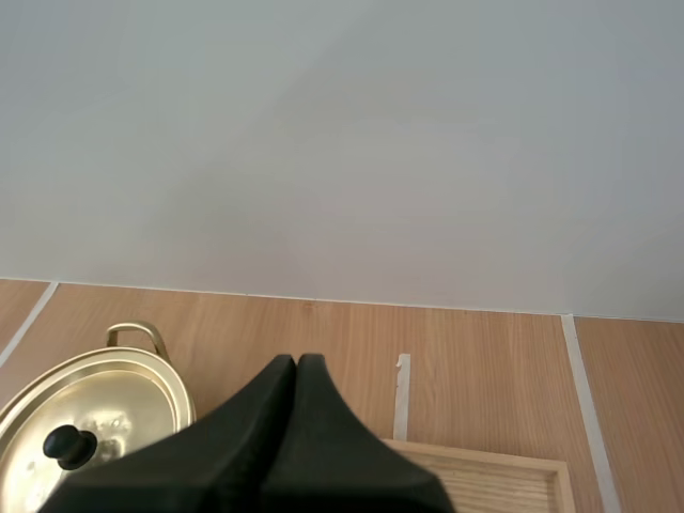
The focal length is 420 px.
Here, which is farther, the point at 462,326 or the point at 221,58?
the point at 462,326

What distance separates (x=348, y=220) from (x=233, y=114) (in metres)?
0.13

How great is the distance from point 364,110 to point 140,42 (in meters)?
0.15

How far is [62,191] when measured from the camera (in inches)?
15.56

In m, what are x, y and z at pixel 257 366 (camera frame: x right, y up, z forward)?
(-0.091, -0.110, 0.431)

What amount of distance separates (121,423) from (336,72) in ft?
1.02

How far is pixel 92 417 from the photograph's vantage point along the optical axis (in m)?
0.33

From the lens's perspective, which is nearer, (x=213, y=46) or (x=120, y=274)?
(x=213, y=46)

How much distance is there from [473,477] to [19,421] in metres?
0.37

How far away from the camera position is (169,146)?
0.34 meters

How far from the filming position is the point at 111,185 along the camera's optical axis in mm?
380

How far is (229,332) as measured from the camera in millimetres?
461

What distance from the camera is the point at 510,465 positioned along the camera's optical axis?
0.33 metres

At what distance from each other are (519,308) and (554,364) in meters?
0.07

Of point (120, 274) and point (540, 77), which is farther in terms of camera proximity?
point (120, 274)

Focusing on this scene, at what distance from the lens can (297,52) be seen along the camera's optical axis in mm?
261

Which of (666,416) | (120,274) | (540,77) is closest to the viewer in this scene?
(540,77)

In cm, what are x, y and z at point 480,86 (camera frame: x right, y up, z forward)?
(8.6, 11.1, 26.1)

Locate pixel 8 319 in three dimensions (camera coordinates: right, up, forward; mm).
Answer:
(-413, -72, 502)

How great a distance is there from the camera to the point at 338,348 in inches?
17.12

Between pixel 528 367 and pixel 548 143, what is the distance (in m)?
0.22

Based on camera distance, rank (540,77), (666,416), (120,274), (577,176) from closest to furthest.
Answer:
(540,77), (577,176), (666,416), (120,274)

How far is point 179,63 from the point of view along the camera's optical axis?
0.910 ft
